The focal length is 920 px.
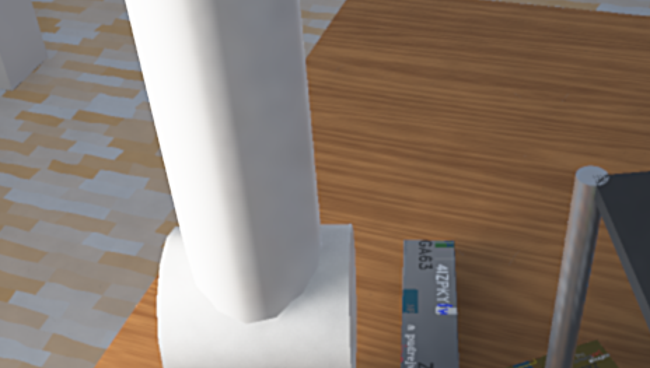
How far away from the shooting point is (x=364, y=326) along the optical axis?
31.88 inches

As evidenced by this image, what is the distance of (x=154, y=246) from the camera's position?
1.828m

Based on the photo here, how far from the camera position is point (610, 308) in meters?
0.811

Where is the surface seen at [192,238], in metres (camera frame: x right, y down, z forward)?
(-0.075, 0.031, 0.516)

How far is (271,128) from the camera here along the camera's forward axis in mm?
457

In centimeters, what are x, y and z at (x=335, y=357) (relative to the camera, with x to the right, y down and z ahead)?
(0.6, 10.4, 54.8)

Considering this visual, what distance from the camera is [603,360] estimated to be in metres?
0.739

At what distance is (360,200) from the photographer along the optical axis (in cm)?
94.3

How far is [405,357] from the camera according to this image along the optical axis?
0.733m

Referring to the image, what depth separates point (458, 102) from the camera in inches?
41.91

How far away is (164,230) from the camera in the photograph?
1866 mm
